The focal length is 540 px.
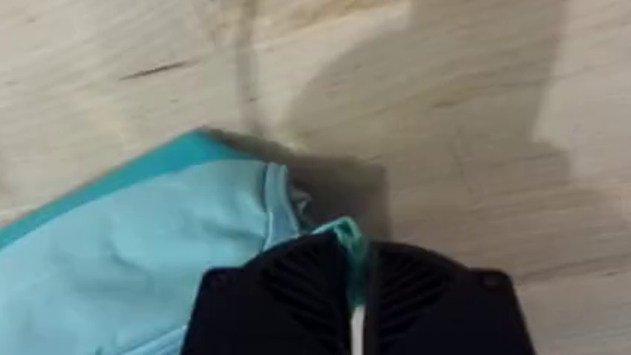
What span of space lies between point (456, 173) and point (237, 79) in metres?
0.104

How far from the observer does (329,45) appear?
229 mm

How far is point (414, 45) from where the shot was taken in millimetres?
223

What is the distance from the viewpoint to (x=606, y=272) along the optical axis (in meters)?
0.239

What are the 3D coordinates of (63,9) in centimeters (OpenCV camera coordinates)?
(-10.8, -7.2, 24.5)

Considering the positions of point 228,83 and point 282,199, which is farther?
point 228,83

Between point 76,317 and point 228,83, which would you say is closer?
point 76,317

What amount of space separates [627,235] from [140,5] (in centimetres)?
23.3

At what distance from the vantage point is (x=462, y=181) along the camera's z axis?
9.34 inches

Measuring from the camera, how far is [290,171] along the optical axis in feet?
0.817

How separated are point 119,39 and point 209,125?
5.2 cm

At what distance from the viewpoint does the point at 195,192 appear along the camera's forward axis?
0.228 m

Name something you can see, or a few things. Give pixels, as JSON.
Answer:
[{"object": "bag", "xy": [63, 311]}, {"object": "pale teal pull strap", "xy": [348, 244]}]

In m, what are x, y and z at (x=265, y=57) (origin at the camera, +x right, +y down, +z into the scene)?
(-0.021, -0.051, 0.235)

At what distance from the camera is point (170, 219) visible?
22.7cm

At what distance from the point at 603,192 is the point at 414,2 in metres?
0.115

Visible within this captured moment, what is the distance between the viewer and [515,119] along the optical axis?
225 mm
